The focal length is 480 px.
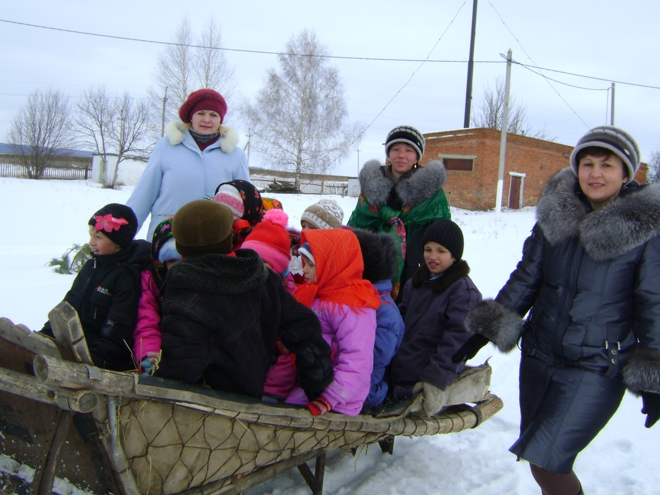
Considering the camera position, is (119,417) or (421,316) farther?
(421,316)

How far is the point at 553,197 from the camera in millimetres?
2063

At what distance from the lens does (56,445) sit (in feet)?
4.92

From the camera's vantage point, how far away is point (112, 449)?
1508 millimetres

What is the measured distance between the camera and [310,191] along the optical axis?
3045 centimetres

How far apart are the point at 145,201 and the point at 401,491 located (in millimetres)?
2308

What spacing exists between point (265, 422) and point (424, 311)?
113 centimetres

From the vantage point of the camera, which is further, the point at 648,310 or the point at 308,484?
the point at 308,484

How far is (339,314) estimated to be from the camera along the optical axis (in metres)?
2.10

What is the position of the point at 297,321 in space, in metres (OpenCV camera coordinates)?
(-0.13, 0.30, 1.92)

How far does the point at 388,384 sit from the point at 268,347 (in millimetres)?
963

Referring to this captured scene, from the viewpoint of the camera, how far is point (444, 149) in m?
22.2

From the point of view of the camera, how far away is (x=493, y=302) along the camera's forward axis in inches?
86.7

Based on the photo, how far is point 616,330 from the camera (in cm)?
186

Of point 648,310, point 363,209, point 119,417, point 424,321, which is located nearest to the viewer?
point 119,417

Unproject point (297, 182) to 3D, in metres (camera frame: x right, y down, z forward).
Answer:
(-1.90, -3.76, 27.60)

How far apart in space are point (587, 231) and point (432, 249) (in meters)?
0.89

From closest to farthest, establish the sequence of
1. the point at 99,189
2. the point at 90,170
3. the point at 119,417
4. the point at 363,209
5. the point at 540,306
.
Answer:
1. the point at 119,417
2. the point at 540,306
3. the point at 363,209
4. the point at 99,189
5. the point at 90,170

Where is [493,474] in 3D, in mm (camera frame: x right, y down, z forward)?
(945, 1310, 2760)

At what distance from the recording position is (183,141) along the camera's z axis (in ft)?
10.2

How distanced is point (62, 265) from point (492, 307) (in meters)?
6.01

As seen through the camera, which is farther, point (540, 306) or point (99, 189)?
point (99, 189)

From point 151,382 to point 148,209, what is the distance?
6.15 ft
